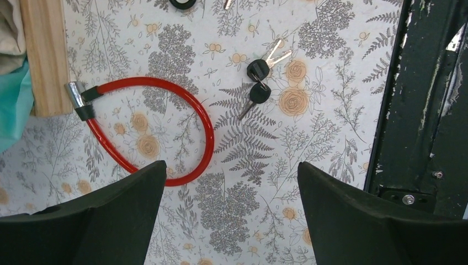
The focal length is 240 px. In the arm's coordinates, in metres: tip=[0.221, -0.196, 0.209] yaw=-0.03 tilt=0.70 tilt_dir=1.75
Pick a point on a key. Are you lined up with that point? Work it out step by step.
Key: at (260, 91)
Where the gripper would land if lowered vertically: (257, 121)
Gap right in the image ≈ 0.004 m
Gap up in the image ≈ 0.043 m
Image right, in the arm's axes = (cos(yaw), sin(yaw)) = (cos(-0.03), sin(-0.03)) = (1.000, -0.030)
Image up, in the arm's axes = (-sin(yaw), cos(yaw)) = (0.030, 1.000)
Move = gap right × image right + gap up × image up = 0.004 × (1.000, -0.030) + 0.043 × (0.030, 1.000) = (0.005, 0.043) m
Target = tip + move = (0.221, -0.196) + (0.005, 0.043) = (0.226, -0.153) m
Distance to move = √(0.005² + 0.043²) = 0.043 m
Lined up (within 0.02 m)? 0.043 ≥ 0.02, so no
